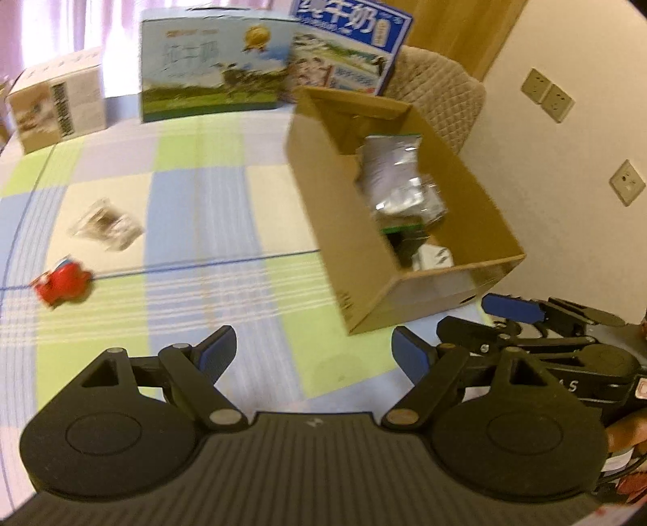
Query: How far from the camera would you say point 289,55 is in cm? Number only.
Result: 46.9
Query: What distance separates point 246,134 from the camera in cm? Number only.
Result: 49.8
Query: What's the z-distance of point 368,22 from the camera in cm? Number only.
Result: 43.0
